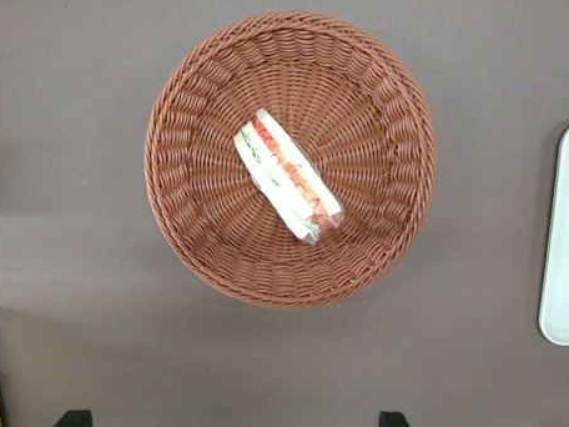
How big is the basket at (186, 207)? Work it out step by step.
Physical span ≈ 29.0 cm
Edge pixels: (290, 13), (290, 307)
Span in pixels = 307 - 13 = 294 px
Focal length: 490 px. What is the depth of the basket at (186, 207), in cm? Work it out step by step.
Distance = focal length * physical span / span in pixels = 490 * 29.0 / 294 = 48.3 cm
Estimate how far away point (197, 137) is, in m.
0.525
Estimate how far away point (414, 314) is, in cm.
58.3
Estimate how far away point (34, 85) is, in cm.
52.2
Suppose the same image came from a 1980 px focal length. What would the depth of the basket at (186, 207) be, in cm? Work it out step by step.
Distance = focal length * physical span / span in pixels = 1980 * 29.0 / 294 = 195.3 cm
